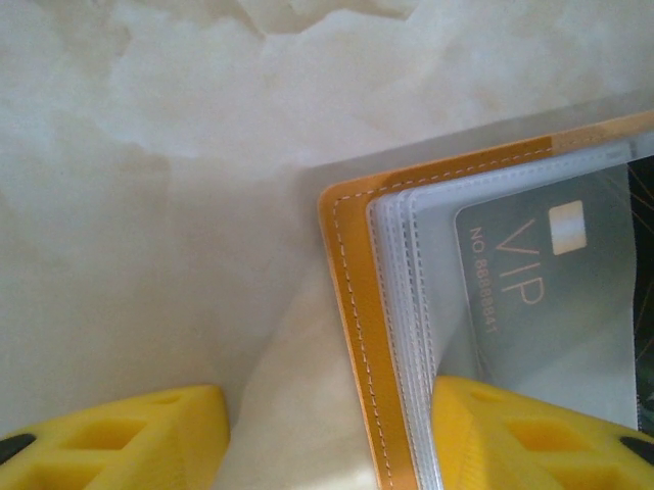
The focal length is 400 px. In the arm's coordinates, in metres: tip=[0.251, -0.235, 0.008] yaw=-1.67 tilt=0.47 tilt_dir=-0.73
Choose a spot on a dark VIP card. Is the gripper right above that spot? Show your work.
Dark VIP card: pixel (548, 255)
Spot straight below the gripper: (319, 388)
Error right in the picture ≈ 0.051 m
Error up in the picture ≈ 0.032 m
Picture right, in the arm's axes = (cos(yaw), sin(yaw)) = (cos(-1.67), sin(-1.67)) = (-0.099, -0.995)
Picture up, in the arm's axes = (-sin(yaw), cos(yaw)) = (0.995, -0.099)
Move = error right · picture right + error up · picture up = 0.051 · (-0.099, -0.995) + 0.032 · (0.995, -0.099) = (0.027, -0.054) m
Goal = tip + move = (0.251, -0.235) + (0.027, -0.054) = (0.278, -0.289) m
Distance to move = √(0.027² + (-0.054)²) = 0.060 m
Lined up (within 0.02 m)? 0.060 ≥ 0.02, so no
